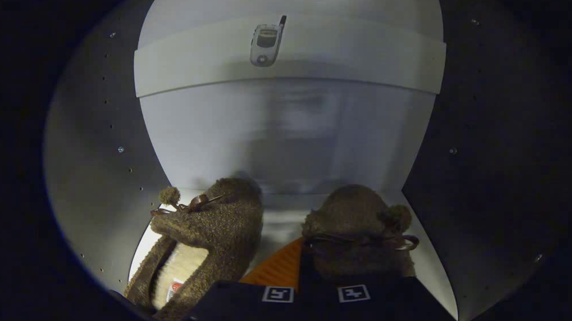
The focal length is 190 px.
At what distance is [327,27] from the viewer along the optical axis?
111 mm

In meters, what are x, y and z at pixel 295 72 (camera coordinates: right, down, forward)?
(0.005, -0.084, 0.139)

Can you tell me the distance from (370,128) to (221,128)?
0.147m

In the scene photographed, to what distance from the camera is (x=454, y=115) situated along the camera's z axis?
0.386ft

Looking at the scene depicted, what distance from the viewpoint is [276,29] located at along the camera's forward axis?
116 millimetres

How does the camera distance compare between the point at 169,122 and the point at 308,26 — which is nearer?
the point at 308,26

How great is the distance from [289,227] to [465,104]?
0.746 ft

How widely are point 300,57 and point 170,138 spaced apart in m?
0.169

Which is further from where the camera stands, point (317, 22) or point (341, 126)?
point (341, 126)

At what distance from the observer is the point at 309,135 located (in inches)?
6.99

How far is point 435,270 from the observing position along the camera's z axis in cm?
11.2

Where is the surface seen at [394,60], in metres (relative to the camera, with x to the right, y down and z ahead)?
(0.091, -0.103, 0.121)

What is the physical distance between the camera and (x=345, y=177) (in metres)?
0.210

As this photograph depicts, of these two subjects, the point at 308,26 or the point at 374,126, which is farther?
the point at 374,126

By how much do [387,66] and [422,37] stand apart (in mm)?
58

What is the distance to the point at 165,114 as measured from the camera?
6.59 inches

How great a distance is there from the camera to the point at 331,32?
113mm
